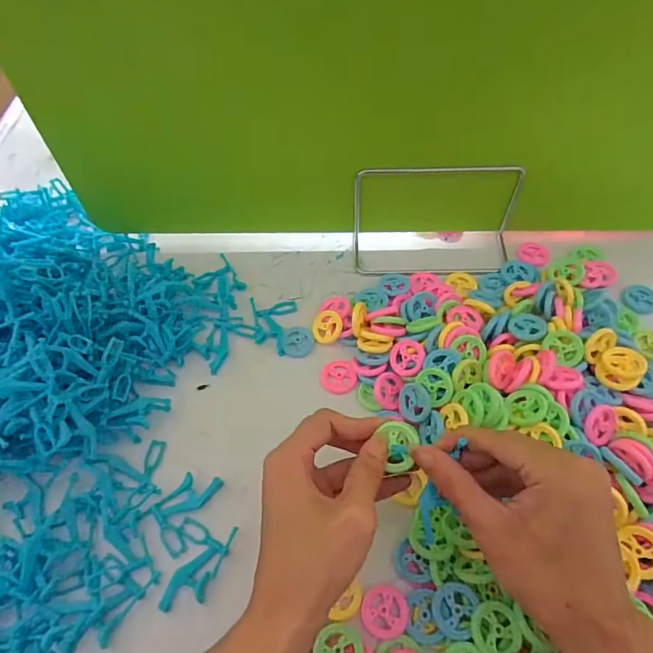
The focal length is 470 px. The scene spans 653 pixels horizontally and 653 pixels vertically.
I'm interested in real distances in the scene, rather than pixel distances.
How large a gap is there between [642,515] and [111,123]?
0.498 metres

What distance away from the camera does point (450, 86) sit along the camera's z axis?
2.045ft

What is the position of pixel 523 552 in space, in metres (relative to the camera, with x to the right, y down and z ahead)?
(0.098, 0.113, 0.234)

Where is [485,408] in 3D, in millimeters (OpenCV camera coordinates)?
(111, 57, 326)

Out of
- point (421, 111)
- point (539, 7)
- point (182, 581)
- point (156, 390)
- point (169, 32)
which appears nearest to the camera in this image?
point (182, 581)

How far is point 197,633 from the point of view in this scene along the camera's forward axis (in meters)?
0.298

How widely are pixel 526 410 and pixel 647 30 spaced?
1.410 ft

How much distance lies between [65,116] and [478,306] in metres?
0.378

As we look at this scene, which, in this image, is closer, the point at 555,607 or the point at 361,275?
the point at 555,607

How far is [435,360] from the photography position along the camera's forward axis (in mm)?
366

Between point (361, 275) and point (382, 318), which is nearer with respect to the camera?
point (382, 318)

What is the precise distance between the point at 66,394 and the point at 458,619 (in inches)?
11.73

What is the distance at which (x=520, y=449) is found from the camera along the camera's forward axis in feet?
0.824

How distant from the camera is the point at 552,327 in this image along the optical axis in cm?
37.8

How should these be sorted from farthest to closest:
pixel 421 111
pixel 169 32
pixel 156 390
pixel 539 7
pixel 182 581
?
pixel 421 111, pixel 539 7, pixel 169 32, pixel 156 390, pixel 182 581

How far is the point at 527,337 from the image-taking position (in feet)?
1.232

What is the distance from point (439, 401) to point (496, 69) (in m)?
0.468

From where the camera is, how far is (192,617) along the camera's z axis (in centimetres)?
30.1

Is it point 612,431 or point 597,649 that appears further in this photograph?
point 612,431

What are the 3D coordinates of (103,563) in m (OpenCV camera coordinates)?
(-0.152, 0.161, 0.318)

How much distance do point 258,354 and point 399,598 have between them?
0.700ft

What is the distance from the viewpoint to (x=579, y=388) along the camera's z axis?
0.338m

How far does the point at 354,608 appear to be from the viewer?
0.984 feet
